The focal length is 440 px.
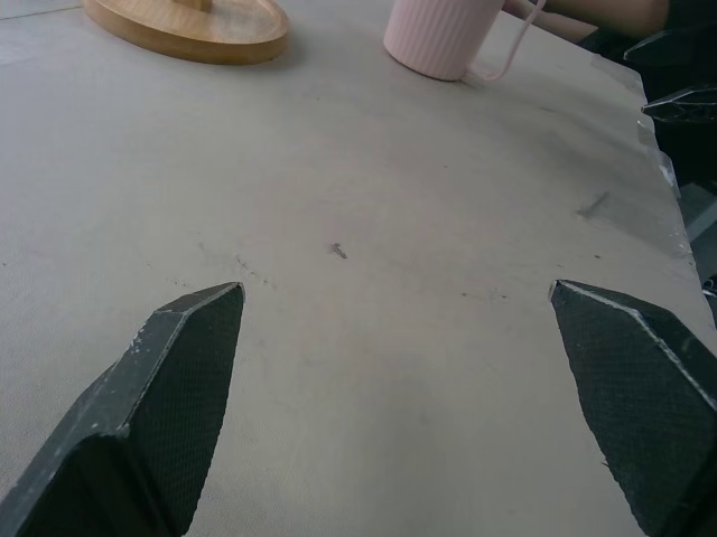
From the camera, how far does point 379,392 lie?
0.149 meters

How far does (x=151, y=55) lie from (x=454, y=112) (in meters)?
0.205

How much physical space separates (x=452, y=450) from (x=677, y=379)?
9.1 centimetres

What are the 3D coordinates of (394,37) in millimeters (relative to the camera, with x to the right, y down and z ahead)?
(29, -187, 354)

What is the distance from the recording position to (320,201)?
21.1 centimetres

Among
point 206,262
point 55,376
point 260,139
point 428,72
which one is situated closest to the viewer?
point 55,376

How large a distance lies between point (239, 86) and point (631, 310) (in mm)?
252

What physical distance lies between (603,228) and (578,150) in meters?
0.103

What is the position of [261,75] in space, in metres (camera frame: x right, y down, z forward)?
(-0.062, -0.125, 0.282)

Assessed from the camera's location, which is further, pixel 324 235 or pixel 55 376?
pixel 324 235

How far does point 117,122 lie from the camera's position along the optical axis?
0.683ft

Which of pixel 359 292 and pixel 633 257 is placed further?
pixel 633 257

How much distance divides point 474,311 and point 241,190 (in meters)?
0.116

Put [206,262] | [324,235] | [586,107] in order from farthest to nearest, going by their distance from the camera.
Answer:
[586,107], [324,235], [206,262]

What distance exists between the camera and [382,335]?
166 millimetres

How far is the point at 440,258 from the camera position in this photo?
0.208 m

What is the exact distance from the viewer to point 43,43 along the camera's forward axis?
0.237m

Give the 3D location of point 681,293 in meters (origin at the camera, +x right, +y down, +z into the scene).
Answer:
(0.183, 0.014, 0.248)

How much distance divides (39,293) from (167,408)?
105 mm

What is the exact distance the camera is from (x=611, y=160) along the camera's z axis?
0.353 meters

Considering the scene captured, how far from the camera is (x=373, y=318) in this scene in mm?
171

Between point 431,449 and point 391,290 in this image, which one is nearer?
point 431,449

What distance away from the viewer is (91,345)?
0.434 feet
